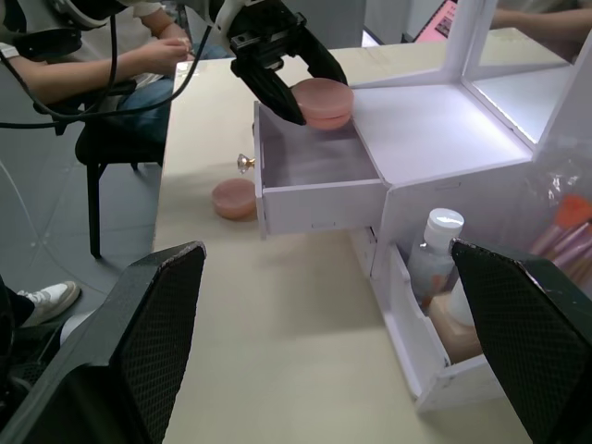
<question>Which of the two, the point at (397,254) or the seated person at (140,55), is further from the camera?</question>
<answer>the seated person at (140,55)</answer>
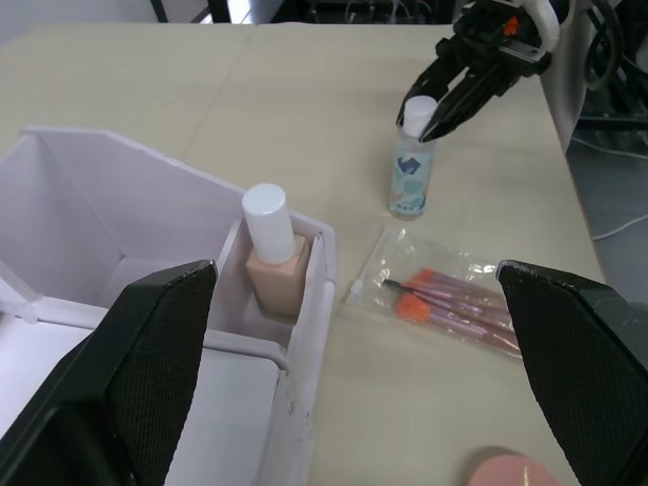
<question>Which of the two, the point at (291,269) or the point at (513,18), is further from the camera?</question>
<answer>the point at (513,18)</answer>
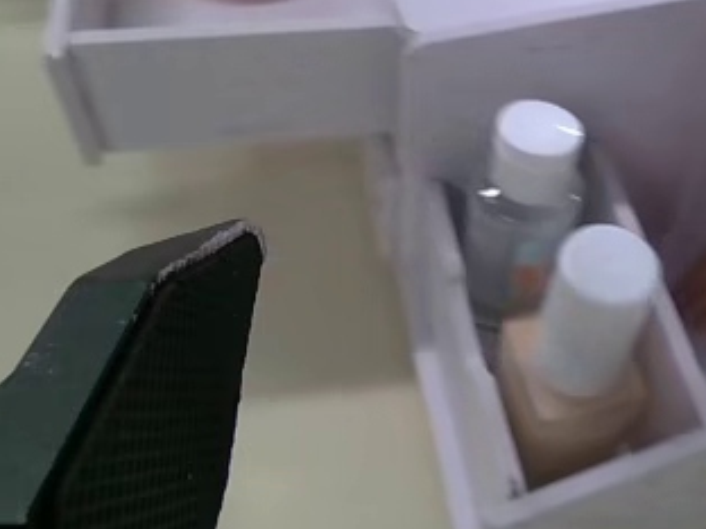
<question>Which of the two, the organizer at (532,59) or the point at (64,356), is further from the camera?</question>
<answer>the organizer at (532,59)</answer>
